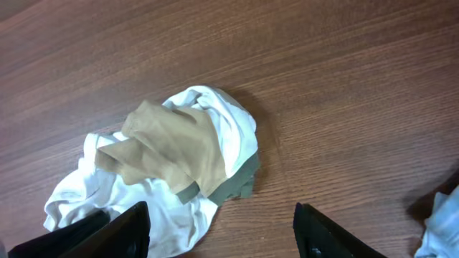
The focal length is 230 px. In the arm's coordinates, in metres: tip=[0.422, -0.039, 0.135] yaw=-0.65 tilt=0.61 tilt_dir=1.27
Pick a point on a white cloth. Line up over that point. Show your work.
White cloth: at (440, 239)
Spot straight below the gripper: (260, 182)
Error right in the image ≈ 0.143 m
Error up in the image ≈ -0.039 m
Image right, in the arm's axes = (cos(yaw), sin(yaw)) = (cos(-0.65), sin(-0.65)) = (0.796, -0.605)
Image up, in the arm's axes = (-sin(yaw), cos(yaw)) = (0.605, 0.796)
Move = error right * image right + error up * image up = 0.143 * (0.796, -0.605) + (-0.039) * (0.605, 0.796) = (0.090, -0.118) m
New position = tip + move = (0.422, -0.039) + (0.090, -0.118) = (0.512, -0.157) m
Length of the move = sqrt(0.090^2 + (-0.118)^2) = 0.148 m
Lined up already (within 0.02 m)? 0.148 >= 0.02, so no
